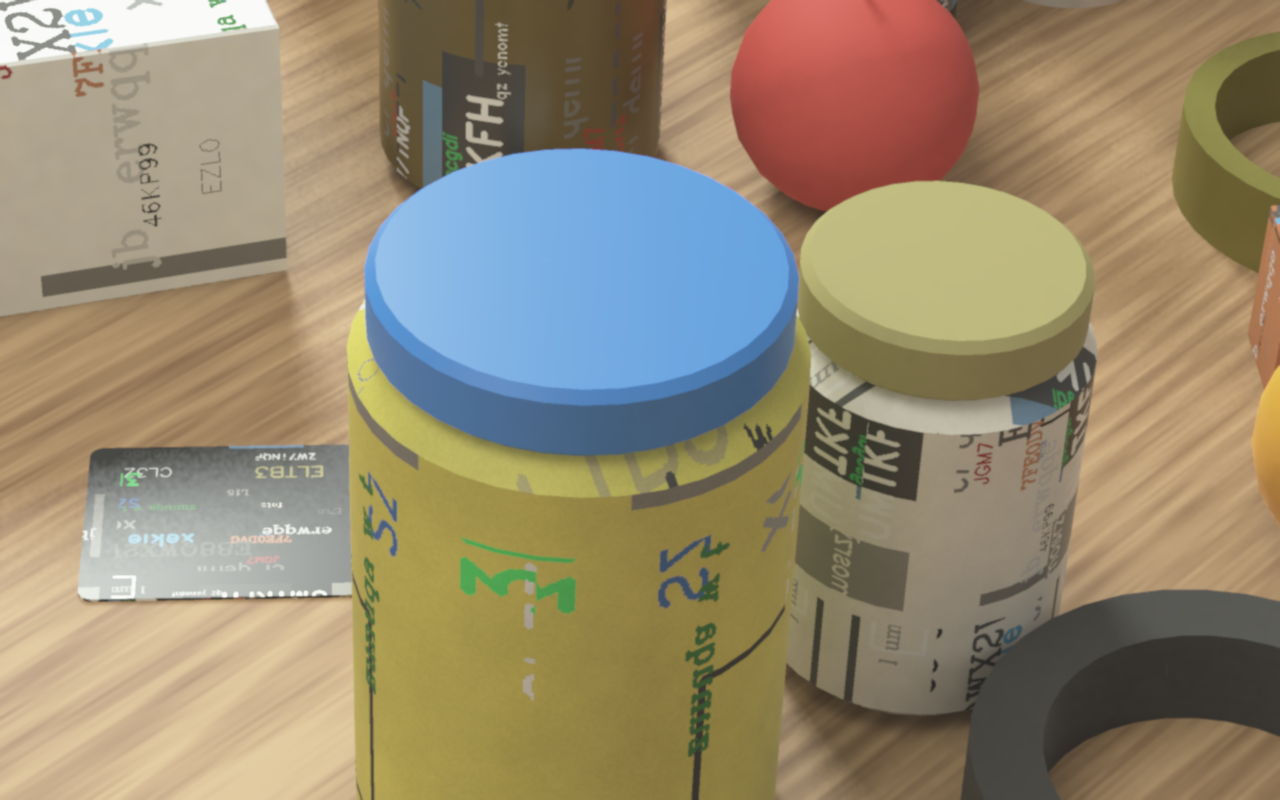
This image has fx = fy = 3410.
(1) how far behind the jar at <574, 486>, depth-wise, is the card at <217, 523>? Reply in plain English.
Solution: Compared with the jar at <574, 486>, the card at <217, 523> is farther from the lens by 17.4 cm.
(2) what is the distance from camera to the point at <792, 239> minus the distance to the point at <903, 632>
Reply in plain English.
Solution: Relative to the camera, the point at <792, 239> is deeper than the point at <903, 632> by 16.3 cm.
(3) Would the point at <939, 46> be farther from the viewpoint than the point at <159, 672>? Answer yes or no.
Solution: yes
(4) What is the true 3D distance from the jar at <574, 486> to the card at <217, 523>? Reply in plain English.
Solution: Going straight from the jar at <574, 486> to the card at <217, 523> covers 19.4 cm.
